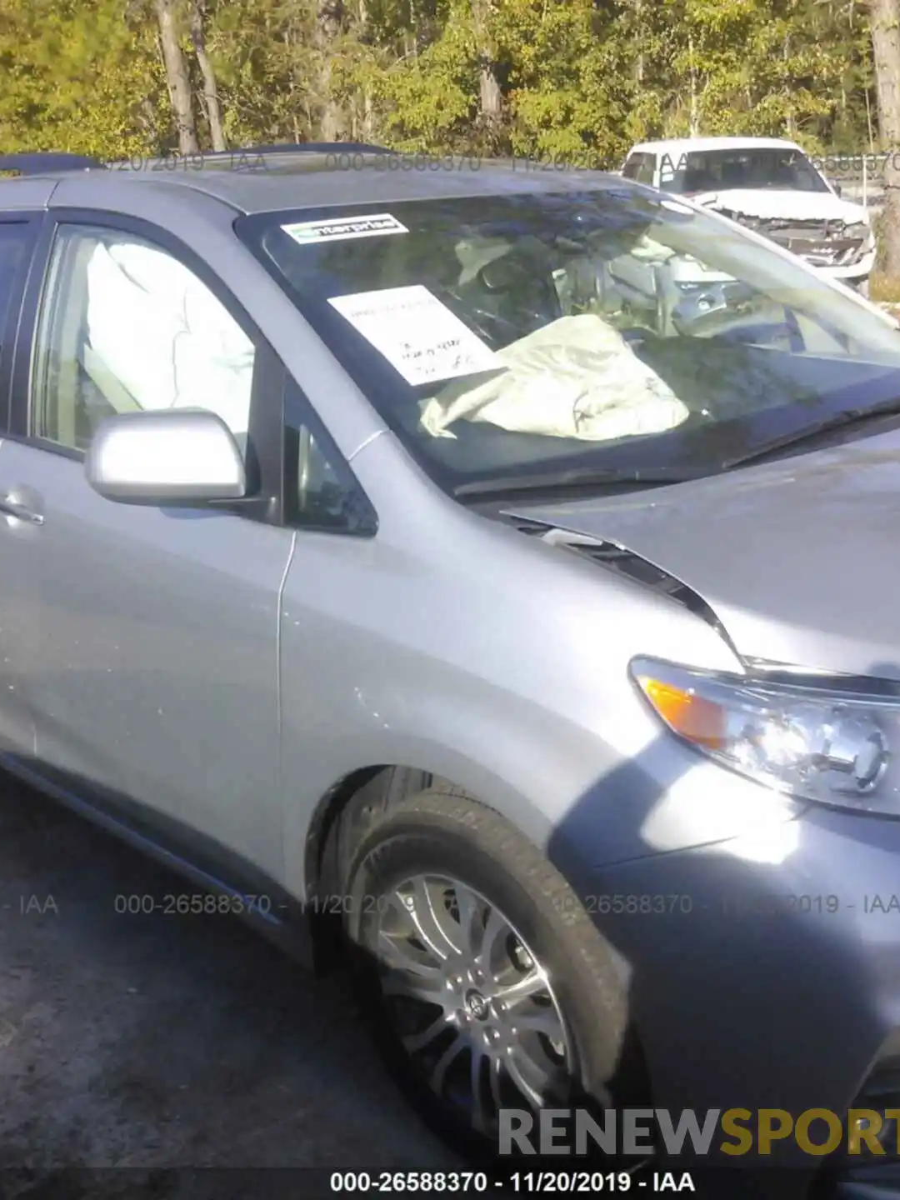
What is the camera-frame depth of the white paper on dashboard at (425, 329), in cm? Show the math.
Opposite edges: (327, 301), (501, 364)
Real size across the line of sight ≈ 39.1 cm
Size in pixels = √((501 - 327)² + (364 - 301)²) = 185 px
Focal length ≈ 1480 px
Depth = focal length × real size / size in pixels = 1480 × 39.1 / 185 = 312.8 cm
